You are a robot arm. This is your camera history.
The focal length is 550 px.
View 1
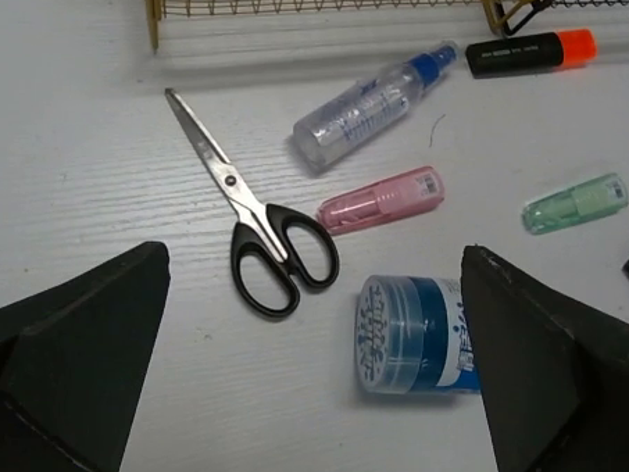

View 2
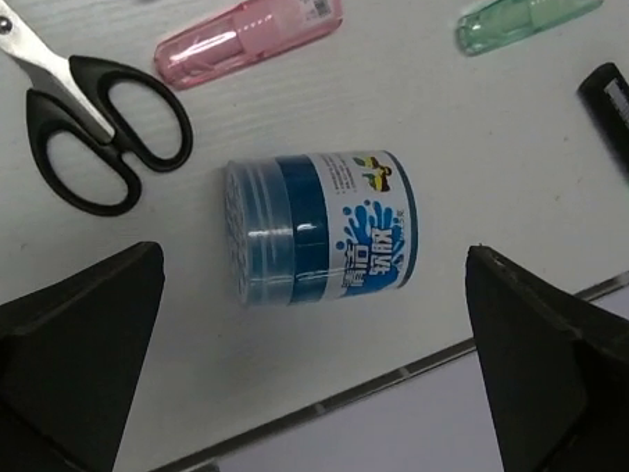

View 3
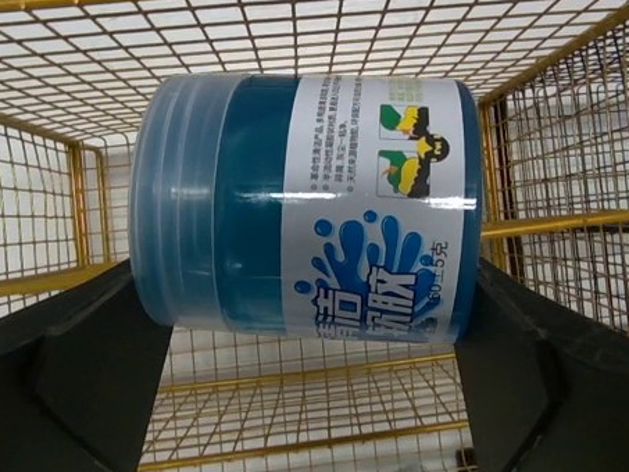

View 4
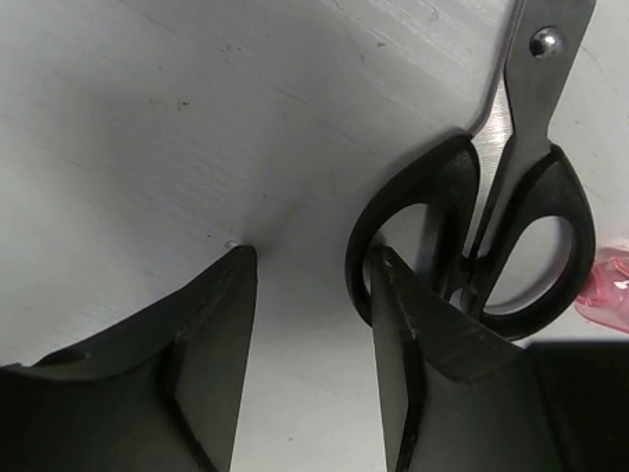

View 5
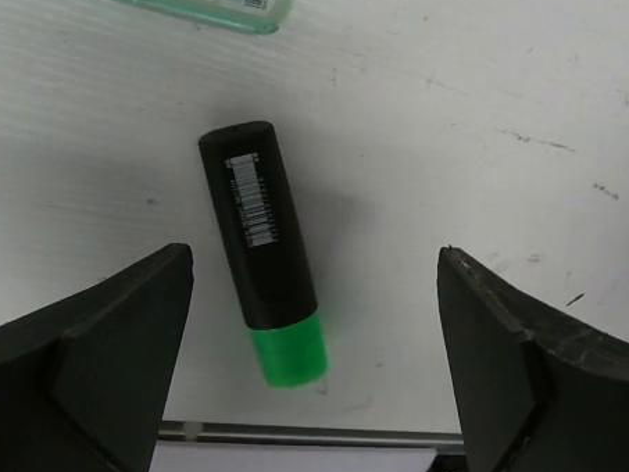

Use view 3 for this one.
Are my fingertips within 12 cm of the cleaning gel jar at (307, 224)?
yes

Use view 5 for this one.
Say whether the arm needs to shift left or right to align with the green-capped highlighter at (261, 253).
left

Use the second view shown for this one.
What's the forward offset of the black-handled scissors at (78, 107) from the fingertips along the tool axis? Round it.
9 cm

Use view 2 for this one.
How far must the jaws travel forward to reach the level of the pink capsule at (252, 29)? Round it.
12 cm

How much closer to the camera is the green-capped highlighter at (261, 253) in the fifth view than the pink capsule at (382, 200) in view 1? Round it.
16 cm

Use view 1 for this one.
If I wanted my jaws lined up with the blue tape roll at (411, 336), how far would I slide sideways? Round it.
5 cm right

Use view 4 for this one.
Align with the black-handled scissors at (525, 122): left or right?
right

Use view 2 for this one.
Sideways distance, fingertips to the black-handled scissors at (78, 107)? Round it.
10 cm left

